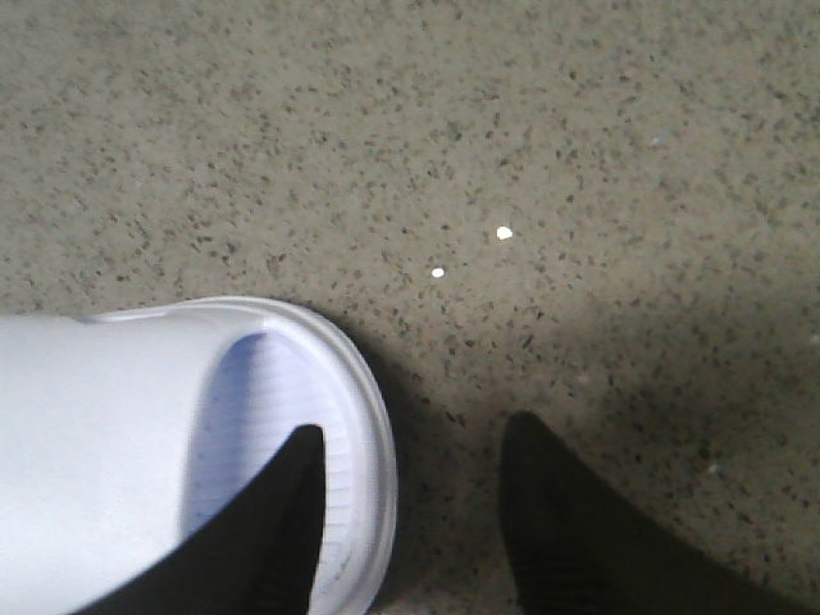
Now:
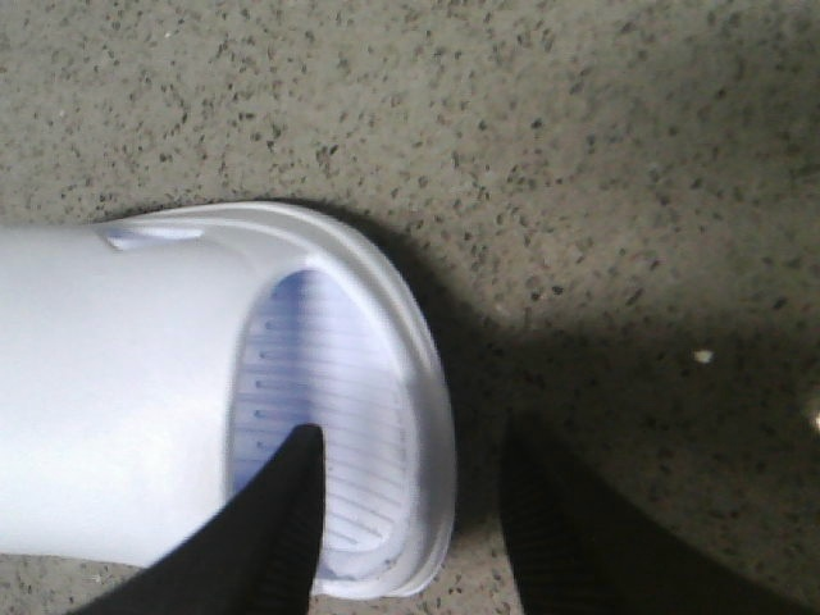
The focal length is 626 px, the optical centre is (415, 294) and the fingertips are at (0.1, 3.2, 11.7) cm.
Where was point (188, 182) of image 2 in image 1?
[143, 295]
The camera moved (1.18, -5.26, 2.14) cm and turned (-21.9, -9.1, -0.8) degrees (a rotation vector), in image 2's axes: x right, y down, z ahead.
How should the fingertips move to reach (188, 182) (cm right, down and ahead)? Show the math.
Same point in image 1: (143, 295)
Lens distortion: small
Corrected for the turn = (143, 295) rotated by (21.9, 9.1, 0.8) degrees = (242, 47)
Shift in y = 47 - 182 = -135 px
Pixels from centre = 47 - 294 = -247 px
Depth = (focal length * move down - pixels from centre * move ahead) / shift = (626 * (-5.26) - (-247) * 2.14) / (-135) = (-3292.76 - (-528.58)) / (-135) = -2764.18 / (-135) = 20.5 cm
Right of the camera = (x - centre x) * depth / focal length = (188 - 415) * 20.5 / 626 = -7.4 cm
Down from the camera = (y - centre y) * depth / focal length = (182 - 294) * 20.5 / 626 = -3.7 cm
Offset = (right, down, depth) - fingertips = (-7.4, -3.7, 20.5) - (0.1, 3.2, 11.7) = (-7.5, -6.9, 8.8) cm
Would closing now pinch that exact spot? no
